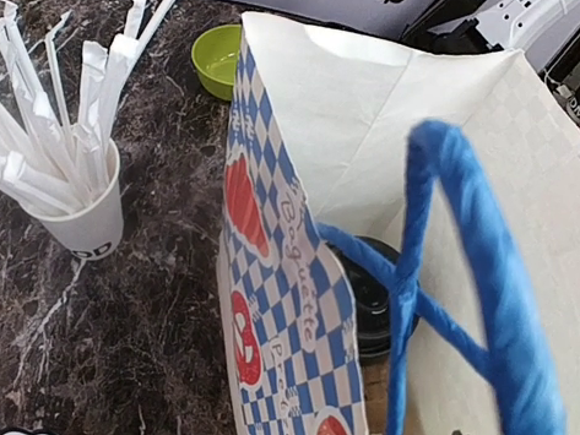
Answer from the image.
Which is nearer to the camera, would you say: the surface at column 248, row 74 or the surface at column 108, row 417?
=> the surface at column 248, row 74
Could you tell me how far apart the surface at column 278, row 400 and the surface at column 133, row 204 really are? Roughly is fine.
=> ~30cm
How far off is the surface at column 133, row 204 from whoever took this picture? Roughly is fine.
=> ~41cm
What is the range offset of the surface at column 141, row 65 behind the surface at column 354, row 81? Roughly is fine.
=> ~32cm
Find the distance between the surface at column 278, row 400 and the camera. Roughly is fine.
=> ~17cm
What's the spatial distance between the surface at column 168, row 129 and the surface at column 141, row 65? Roughly is fine.
=> ~12cm
Depth estimate for the surface at column 168, row 129, please. Roughly is fine.
=> ~46cm
